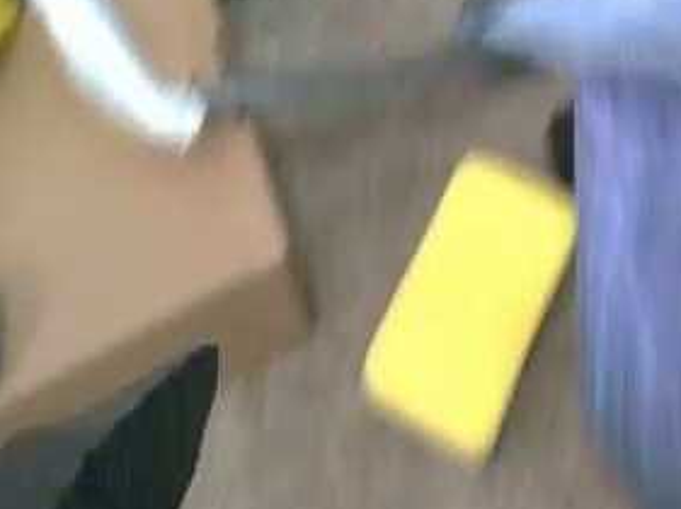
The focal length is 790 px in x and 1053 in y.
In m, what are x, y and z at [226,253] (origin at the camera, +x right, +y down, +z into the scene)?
(-0.048, 0.001, 0.359)

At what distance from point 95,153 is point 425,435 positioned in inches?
7.22

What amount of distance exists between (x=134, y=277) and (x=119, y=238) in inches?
0.73

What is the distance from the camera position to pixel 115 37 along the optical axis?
0.386 metres

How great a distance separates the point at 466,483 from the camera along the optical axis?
35.4 centimetres

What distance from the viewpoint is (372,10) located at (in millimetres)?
485

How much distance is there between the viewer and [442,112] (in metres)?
0.449

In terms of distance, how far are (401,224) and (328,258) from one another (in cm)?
4.1

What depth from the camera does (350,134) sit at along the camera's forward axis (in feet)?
1.483

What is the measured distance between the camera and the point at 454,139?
441mm

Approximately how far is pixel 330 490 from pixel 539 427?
0.100 metres

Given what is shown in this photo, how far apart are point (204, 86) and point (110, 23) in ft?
0.153

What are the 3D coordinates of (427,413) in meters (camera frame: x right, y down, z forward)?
(0.040, 0.053, 0.345)

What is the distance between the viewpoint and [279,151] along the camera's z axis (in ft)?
1.492

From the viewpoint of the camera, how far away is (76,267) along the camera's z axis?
371 mm

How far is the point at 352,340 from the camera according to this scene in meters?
0.398

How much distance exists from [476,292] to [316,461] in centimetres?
9.7

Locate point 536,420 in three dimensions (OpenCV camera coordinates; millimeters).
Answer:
(93, 58, 358)
